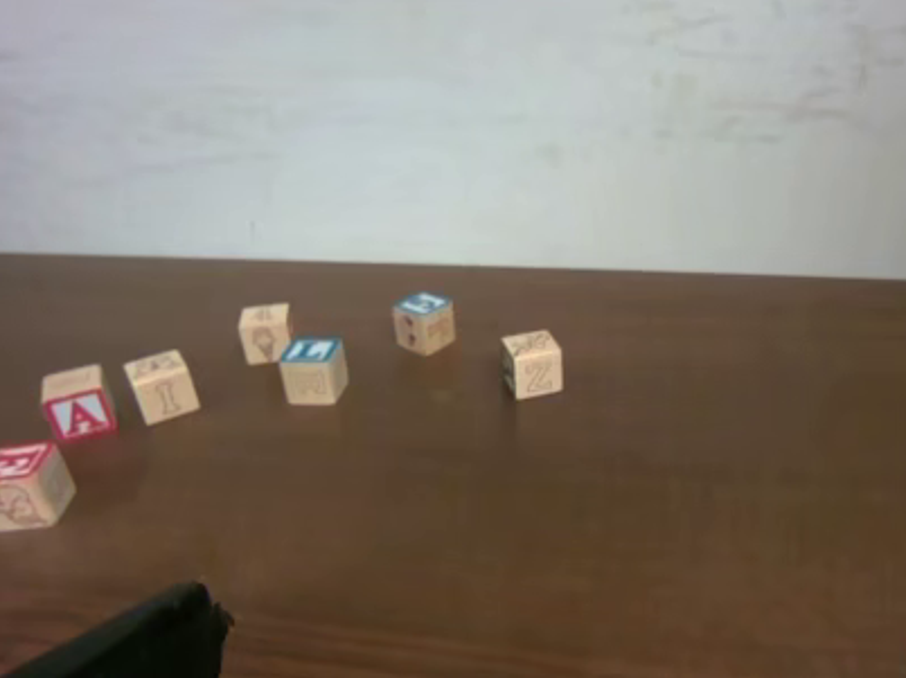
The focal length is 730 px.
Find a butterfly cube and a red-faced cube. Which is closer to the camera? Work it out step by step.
Butterfly cube: pixel (312, 361), depth ≈ 43.4 cm
Red-faced cube: pixel (21, 485), depth ≈ 34.3 cm
Compare the depths: 34.3 < 43.4
Closer: red-faced cube
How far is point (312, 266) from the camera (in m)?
0.64
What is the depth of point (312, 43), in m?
0.56
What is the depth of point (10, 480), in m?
0.34
